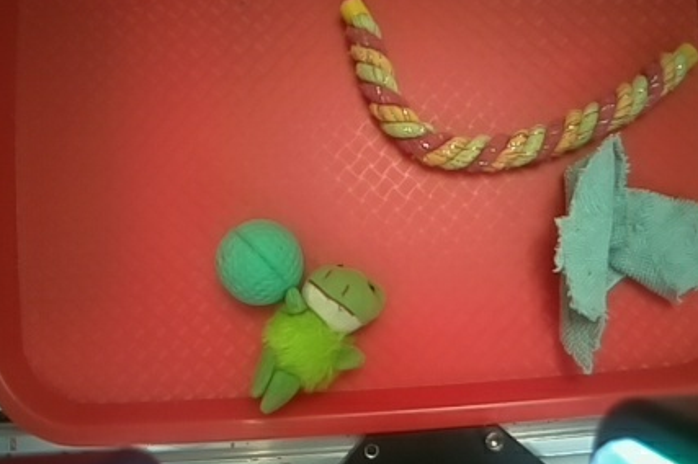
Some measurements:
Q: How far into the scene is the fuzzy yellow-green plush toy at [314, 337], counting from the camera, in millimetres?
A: 241 mm.
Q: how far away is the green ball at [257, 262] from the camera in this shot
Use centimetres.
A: 23.7 cm.
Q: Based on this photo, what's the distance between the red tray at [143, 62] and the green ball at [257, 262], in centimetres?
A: 12.7 cm.
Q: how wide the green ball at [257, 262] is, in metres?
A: 0.038 m.
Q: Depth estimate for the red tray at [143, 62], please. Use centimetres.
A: 26.9 cm.
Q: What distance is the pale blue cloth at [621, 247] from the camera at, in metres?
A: 0.258 m.
